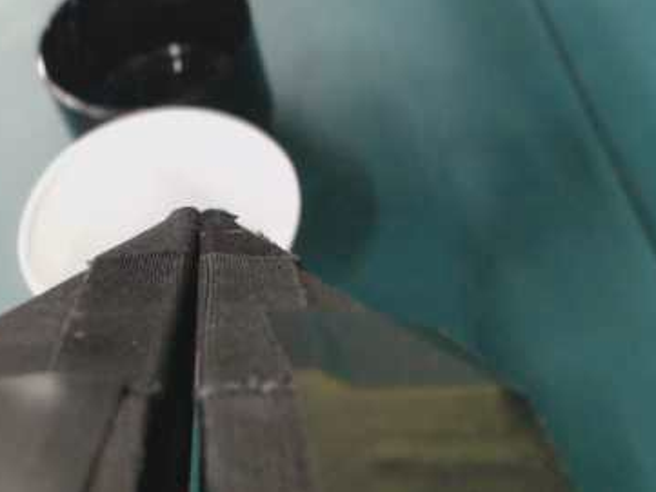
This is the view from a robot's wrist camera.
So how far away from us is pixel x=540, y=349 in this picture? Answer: 36.2 cm
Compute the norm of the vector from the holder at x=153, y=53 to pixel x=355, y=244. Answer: 10.7 cm
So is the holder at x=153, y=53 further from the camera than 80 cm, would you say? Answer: no
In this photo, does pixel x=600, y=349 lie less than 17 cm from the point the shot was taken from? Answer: no
